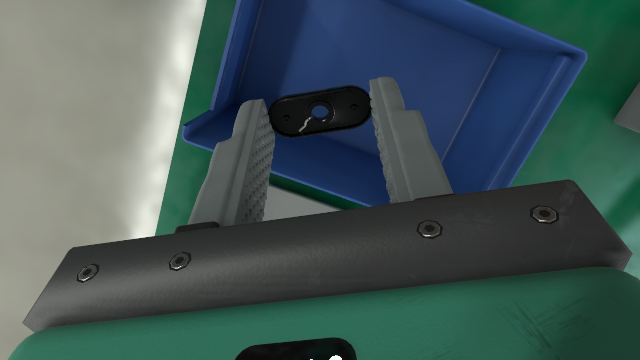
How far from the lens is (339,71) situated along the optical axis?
1.199ft

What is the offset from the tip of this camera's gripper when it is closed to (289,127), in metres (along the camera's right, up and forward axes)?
(-0.013, -0.007, 0.003)

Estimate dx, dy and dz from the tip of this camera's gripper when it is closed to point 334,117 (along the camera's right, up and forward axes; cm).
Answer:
(0.6, -0.3, 0.0)

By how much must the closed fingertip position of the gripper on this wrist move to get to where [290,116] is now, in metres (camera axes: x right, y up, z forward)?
(-0.013, -0.003, 0.000)

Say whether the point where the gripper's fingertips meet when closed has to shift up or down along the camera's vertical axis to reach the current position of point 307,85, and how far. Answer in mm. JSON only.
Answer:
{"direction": "up", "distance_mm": 63}

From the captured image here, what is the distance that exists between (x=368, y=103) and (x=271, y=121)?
4.2 centimetres

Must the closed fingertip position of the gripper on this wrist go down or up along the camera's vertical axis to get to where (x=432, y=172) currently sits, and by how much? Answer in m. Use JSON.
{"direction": "down", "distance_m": 0.028}

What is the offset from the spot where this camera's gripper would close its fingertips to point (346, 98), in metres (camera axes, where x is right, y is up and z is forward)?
(0.011, 0.003, -0.006)

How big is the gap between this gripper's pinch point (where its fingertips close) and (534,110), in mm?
178

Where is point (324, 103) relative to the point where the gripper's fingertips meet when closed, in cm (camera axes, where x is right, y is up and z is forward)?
(0.2, 0.1, -0.5)

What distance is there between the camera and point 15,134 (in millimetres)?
1205

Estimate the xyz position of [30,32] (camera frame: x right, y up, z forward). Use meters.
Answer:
(-0.829, 0.422, 1.085)

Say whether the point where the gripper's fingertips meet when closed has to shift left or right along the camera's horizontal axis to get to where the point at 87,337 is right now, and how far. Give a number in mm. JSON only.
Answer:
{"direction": "left", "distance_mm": 41}

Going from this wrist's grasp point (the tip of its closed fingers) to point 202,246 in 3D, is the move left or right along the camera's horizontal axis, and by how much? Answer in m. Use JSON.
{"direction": "left", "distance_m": 0.025}

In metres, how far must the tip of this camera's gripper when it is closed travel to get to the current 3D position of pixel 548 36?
0.169

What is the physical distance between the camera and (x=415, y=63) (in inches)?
14.14

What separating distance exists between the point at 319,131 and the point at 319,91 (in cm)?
1.9

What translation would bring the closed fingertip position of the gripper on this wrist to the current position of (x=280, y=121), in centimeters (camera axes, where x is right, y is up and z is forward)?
(-1.7, -0.5, 0.1)

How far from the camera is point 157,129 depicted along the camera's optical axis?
3.858 ft

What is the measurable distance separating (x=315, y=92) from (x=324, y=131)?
1.8cm
